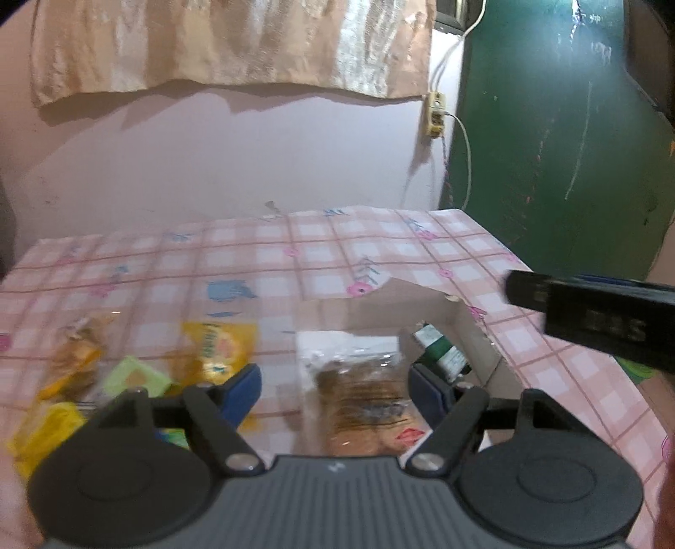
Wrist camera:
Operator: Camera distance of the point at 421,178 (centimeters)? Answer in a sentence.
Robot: The point at 421,178 is at a depth of 104.4cm.
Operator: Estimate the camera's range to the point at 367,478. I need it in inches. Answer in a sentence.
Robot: Relative to the camera, the point at 367,478 sits at a depth of 2.1in.
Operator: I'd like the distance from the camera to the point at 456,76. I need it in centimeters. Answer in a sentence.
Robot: The point at 456,76 has a depth from the camera of 81.5cm.
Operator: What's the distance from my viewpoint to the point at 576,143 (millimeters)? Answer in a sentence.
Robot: Measured from the camera, the point at 576,143 is 489mm away.
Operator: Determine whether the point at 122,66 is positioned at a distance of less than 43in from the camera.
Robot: Yes
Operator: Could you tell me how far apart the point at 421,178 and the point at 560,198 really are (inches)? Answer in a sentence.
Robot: The 3D distance between the point at 421,178 and the point at 560,198 comes to 21.6in.
